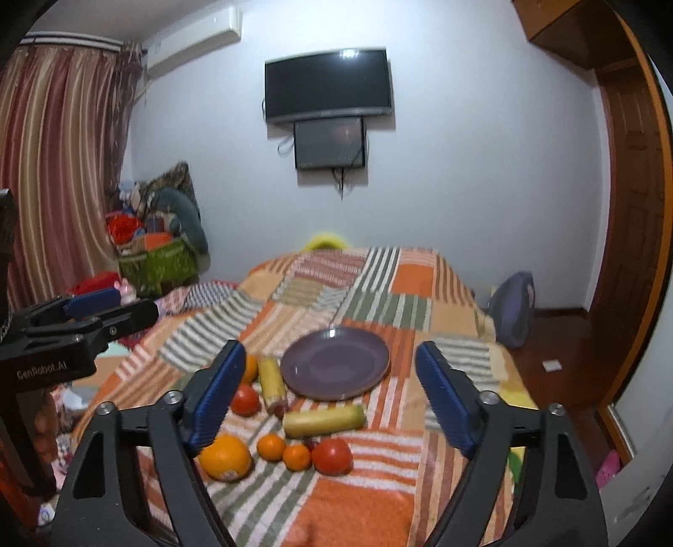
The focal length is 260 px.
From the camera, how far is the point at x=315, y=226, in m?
1.53 m
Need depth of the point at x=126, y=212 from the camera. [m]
1.46 m
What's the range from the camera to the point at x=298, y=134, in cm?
127 cm
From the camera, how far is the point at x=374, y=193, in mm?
1400 mm
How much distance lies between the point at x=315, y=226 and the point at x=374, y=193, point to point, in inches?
16 in
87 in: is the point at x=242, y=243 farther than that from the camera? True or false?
false
